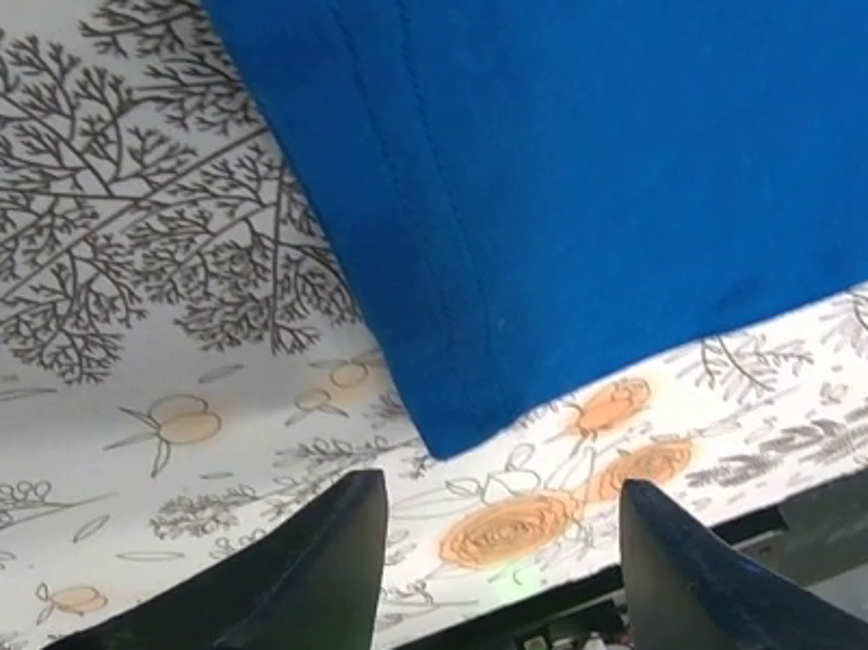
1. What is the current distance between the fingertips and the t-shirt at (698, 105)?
approx 7.2 cm
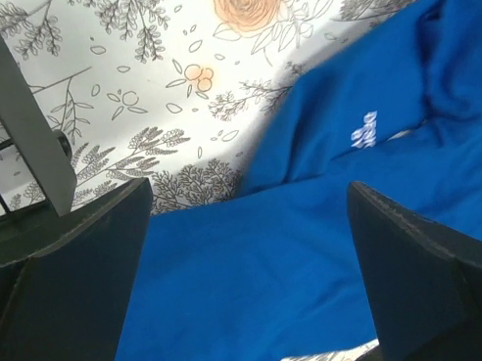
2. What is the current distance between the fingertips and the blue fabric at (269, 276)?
approx 13.9 cm
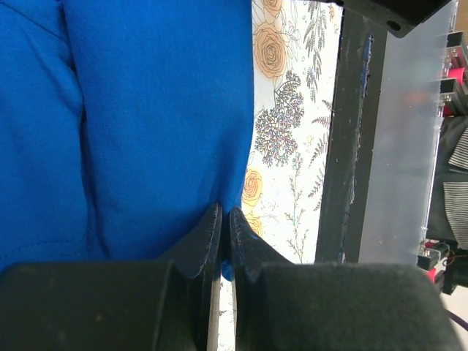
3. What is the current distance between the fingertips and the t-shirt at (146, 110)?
approx 6.4 cm
